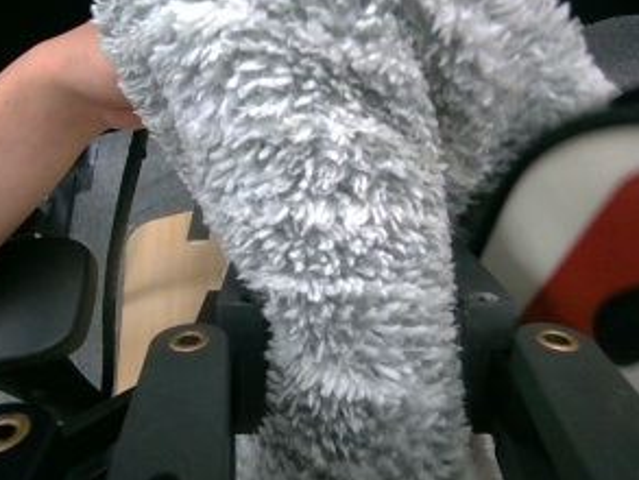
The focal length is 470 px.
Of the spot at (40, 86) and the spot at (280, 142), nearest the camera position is the spot at (280, 142).
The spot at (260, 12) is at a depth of 6.7 centimetres.
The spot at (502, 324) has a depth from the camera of 7.7 centimetres.
